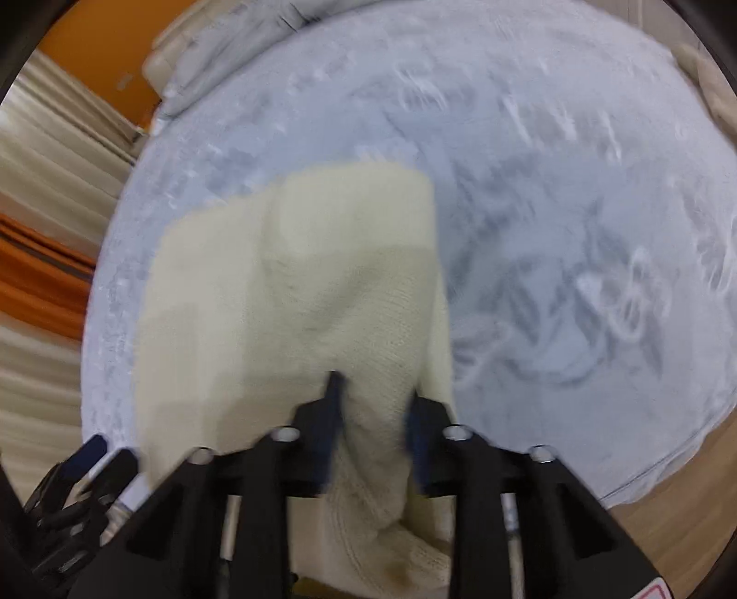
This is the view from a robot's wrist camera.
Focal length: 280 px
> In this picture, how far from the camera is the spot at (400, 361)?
4.4 inches
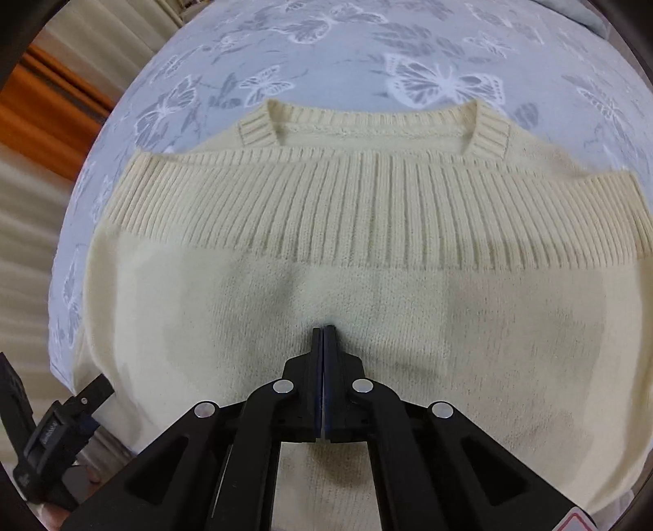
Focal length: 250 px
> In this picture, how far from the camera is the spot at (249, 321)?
4.6 inches
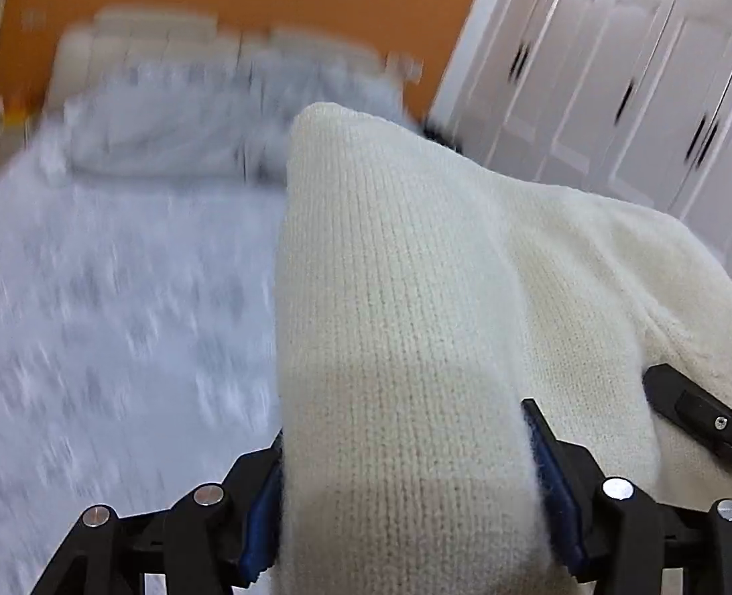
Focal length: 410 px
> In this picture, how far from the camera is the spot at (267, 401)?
23.4 inches
